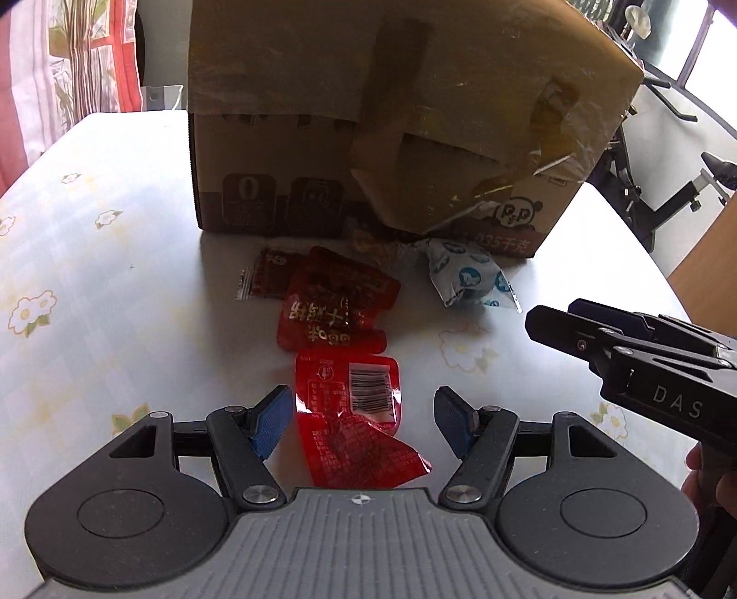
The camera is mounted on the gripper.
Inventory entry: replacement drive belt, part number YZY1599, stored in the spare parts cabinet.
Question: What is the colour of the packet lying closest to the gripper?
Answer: The packet closest to the gripper is red.

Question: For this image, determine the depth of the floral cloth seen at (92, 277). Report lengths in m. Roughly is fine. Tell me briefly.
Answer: 0.18m, roughly.

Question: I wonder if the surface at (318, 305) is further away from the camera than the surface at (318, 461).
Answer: Yes

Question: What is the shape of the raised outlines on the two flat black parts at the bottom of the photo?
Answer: The raised outlines are oval.

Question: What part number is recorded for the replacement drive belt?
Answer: The part number recorded for the replacement drive belt is YZY1599.

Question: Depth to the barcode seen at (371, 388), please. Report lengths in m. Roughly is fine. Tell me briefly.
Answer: About 0.18m from the camera.

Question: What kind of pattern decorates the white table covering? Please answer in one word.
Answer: Floral

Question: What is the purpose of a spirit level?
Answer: A spirit level is used to check whether a surface is horizontal or vertical.

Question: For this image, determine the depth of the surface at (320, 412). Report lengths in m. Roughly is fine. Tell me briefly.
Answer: About 0.16m.

